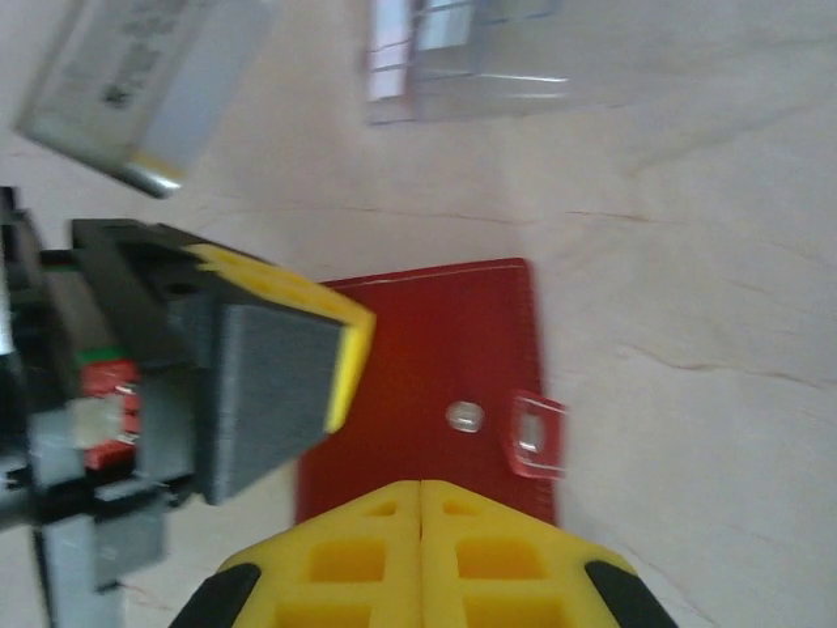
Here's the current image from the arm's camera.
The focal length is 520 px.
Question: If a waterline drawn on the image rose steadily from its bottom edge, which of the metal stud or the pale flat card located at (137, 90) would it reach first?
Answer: The metal stud.

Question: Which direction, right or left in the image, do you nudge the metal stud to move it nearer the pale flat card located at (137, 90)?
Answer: Left.

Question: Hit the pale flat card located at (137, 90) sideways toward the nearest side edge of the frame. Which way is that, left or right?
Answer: Left.

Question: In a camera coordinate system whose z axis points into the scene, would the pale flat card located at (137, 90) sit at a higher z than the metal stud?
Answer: No.

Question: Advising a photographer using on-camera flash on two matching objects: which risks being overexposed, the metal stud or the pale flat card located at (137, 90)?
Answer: The pale flat card.

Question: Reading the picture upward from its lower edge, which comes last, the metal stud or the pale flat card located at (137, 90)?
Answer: The pale flat card.

